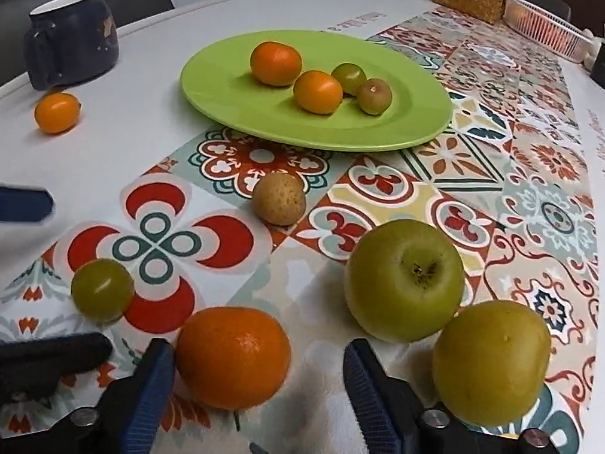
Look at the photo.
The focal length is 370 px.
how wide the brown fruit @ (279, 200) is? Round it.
1 inch.
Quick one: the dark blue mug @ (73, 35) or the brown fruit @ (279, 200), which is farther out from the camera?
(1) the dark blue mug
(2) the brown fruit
1
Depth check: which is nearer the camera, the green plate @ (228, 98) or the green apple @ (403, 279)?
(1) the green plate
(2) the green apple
2
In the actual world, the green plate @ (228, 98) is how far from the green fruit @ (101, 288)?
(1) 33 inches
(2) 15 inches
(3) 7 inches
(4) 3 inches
3
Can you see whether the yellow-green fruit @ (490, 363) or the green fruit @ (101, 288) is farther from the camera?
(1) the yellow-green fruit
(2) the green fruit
2
